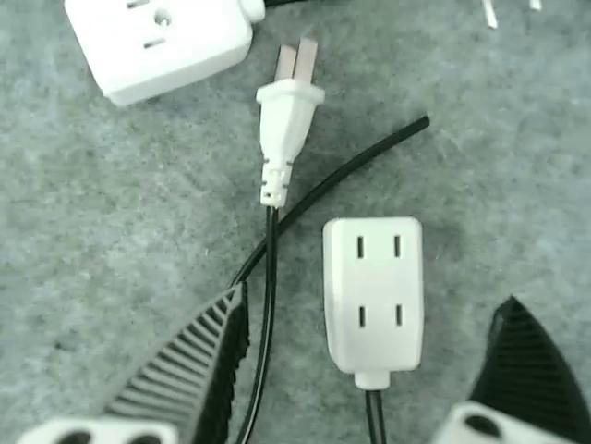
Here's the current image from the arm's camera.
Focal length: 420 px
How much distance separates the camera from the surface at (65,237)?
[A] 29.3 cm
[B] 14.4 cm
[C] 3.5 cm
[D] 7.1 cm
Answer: B
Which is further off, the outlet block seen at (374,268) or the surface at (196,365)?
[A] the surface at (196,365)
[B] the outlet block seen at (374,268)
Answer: B
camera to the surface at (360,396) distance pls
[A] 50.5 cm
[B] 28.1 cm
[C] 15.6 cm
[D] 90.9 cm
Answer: C
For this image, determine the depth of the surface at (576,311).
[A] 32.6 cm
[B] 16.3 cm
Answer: B
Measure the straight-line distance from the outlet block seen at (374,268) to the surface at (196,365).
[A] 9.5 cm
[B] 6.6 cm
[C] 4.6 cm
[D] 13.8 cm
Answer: B
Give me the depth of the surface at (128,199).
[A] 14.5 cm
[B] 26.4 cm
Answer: A
